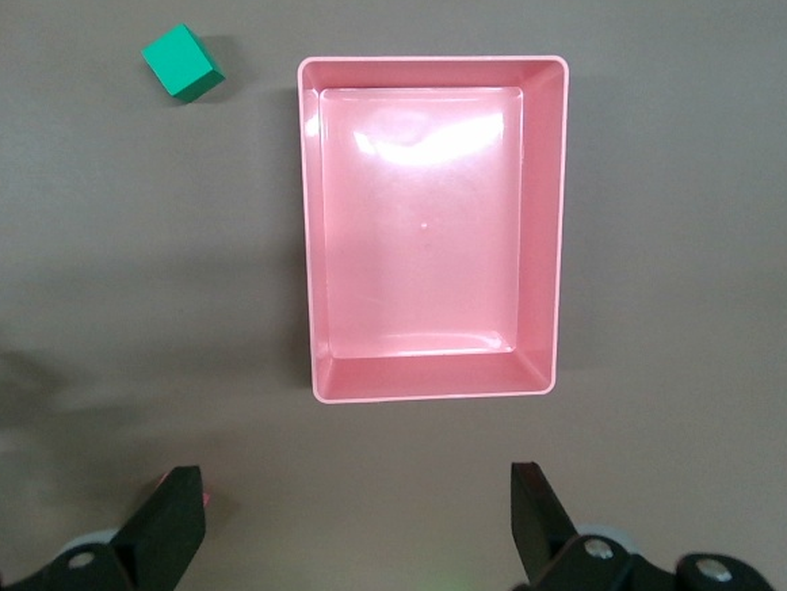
### With col = int(2 * x / width), which index would the green cube at pixel (179, 60) get, column 1 or column 0?
Column 0

### Suppose the image is cut down the middle and the two halves trade places. Would the green cube at pixel (179, 60) then sit in the right-hand half?
Yes

